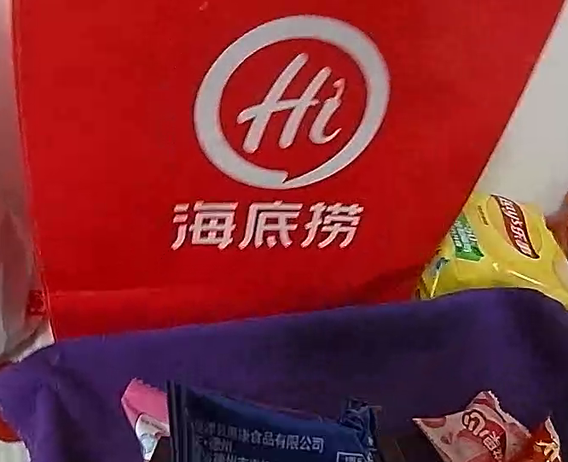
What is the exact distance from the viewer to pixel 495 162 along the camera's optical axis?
450 mm

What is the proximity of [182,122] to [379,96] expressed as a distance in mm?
85

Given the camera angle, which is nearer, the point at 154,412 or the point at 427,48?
the point at 154,412

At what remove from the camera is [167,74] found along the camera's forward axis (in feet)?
0.628

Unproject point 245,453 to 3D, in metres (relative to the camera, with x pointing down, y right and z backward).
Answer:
(0.042, -0.007, -0.093)

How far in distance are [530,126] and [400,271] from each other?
9.35 inches

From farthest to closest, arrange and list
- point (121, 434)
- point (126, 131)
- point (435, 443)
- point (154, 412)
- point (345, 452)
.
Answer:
point (435, 443) → point (121, 434) → point (126, 131) → point (154, 412) → point (345, 452)

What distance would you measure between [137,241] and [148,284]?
0.098 ft

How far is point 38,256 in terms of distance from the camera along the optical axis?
22.9 centimetres

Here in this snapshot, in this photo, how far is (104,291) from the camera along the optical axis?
25.5cm

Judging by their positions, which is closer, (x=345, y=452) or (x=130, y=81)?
(x=345, y=452)

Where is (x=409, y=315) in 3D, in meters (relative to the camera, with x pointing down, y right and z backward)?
(0.050, 0.077, -0.313)

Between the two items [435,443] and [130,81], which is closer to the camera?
[130,81]

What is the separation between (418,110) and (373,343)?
141 mm

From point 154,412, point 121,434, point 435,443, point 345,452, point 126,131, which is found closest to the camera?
point 345,452

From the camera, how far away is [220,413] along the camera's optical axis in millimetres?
93

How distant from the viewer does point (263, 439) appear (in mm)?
93

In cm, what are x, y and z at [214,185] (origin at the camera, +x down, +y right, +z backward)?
(-2.1, -3.1, -23.5)

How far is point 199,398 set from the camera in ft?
0.307

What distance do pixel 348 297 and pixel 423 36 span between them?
0.518 ft

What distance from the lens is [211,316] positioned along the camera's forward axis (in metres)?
0.283

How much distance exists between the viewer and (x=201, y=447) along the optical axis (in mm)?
93

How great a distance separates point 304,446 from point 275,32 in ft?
0.503
